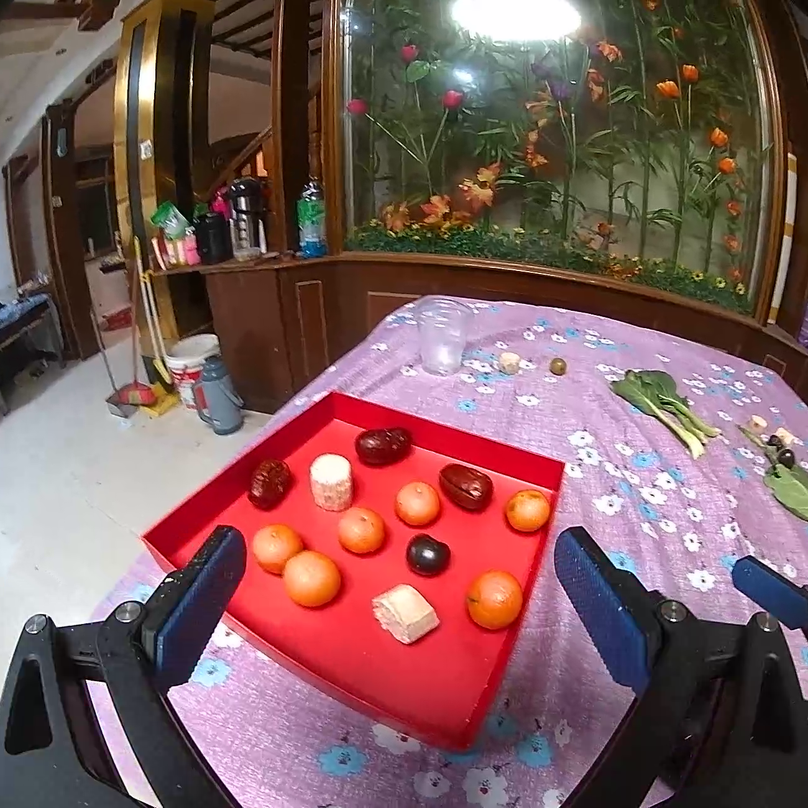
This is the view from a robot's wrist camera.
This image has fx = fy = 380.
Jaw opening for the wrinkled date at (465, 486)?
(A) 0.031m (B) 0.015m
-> A
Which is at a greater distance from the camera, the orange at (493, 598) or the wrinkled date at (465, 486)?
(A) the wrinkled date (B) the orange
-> A
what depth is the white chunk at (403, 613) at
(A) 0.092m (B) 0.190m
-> B
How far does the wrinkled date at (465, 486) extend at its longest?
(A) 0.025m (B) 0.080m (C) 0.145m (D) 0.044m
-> D
